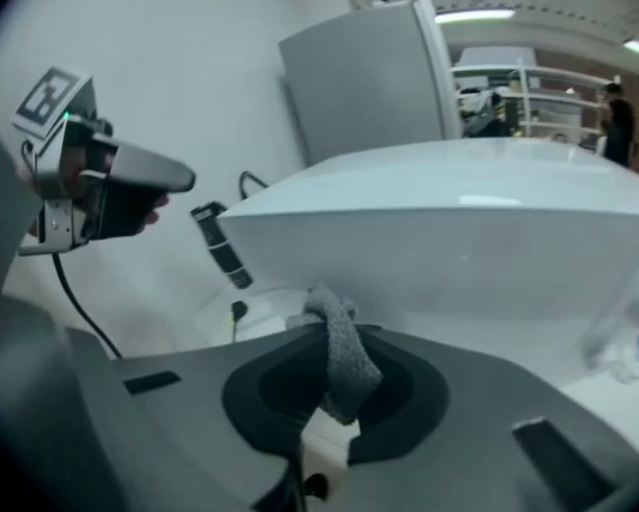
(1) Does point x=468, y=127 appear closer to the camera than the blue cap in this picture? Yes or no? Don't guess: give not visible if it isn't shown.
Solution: not visible
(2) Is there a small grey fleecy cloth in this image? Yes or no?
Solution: yes
